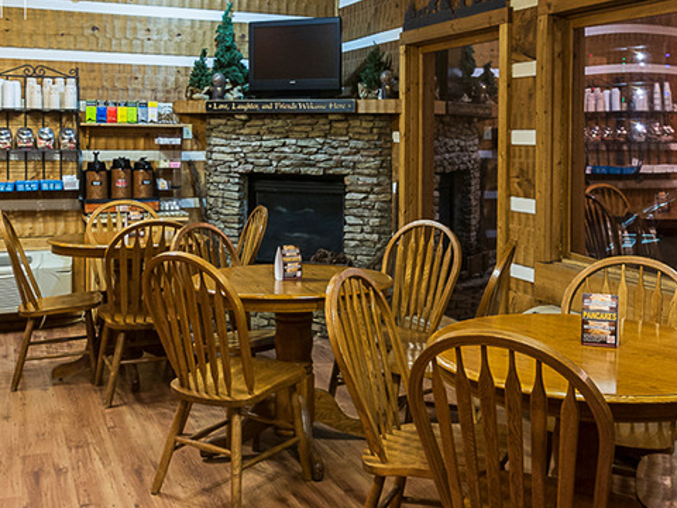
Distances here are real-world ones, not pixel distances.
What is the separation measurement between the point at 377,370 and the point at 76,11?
4911mm

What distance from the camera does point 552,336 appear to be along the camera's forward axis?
2.66m

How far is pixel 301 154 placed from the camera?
6.21 meters

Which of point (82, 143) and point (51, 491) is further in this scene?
point (82, 143)

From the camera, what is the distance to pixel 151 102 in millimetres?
6692

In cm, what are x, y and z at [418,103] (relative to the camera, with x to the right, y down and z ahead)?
(57, -107, 585)

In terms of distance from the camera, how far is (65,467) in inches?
149

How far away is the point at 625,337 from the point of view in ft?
8.87

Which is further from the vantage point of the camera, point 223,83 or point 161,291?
point 223,83

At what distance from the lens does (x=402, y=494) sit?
2.76 meters

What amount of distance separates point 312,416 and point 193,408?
3.70 feet

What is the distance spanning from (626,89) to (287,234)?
320 centimetres

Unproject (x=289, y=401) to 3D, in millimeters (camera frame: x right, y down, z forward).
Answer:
(-206, 647, 3857)

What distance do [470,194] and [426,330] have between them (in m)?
1.87

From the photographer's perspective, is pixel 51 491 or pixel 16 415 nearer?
pixel 51 491

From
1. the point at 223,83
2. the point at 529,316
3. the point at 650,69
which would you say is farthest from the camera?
the point at 223,83

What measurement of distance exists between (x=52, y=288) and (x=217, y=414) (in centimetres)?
219

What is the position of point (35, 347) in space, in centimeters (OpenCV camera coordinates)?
(-202, 61, 595)

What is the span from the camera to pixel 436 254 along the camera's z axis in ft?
13.5

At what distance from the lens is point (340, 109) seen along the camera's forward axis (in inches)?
235

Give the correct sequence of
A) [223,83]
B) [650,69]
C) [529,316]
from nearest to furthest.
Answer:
[529,316], [650,69], [223,83]

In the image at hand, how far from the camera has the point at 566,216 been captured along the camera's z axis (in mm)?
4428

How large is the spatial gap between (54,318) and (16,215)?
84 cm
